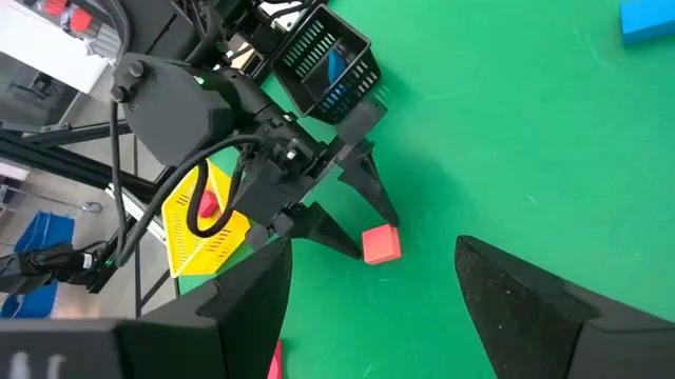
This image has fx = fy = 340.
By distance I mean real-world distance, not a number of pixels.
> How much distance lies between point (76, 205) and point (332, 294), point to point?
About 410.7 centimeters.
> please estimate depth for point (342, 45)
About 45.3 centimeters.
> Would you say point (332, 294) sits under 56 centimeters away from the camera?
Yep.
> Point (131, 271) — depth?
Roughly 224.8 centimeters.
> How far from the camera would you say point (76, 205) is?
Estimated at 344.6 centimeters.
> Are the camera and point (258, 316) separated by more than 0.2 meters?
Nope.
